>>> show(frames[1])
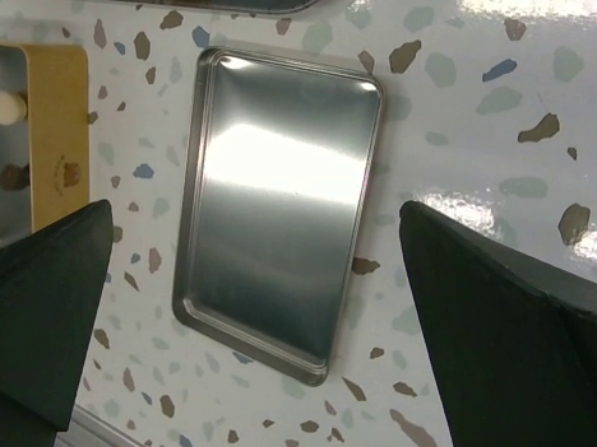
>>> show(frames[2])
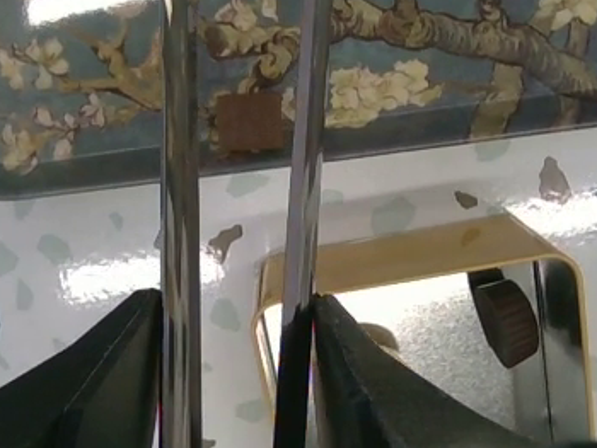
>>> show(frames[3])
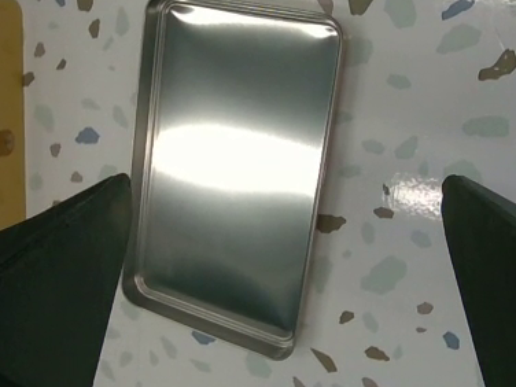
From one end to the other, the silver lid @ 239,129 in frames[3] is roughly 0.196m.
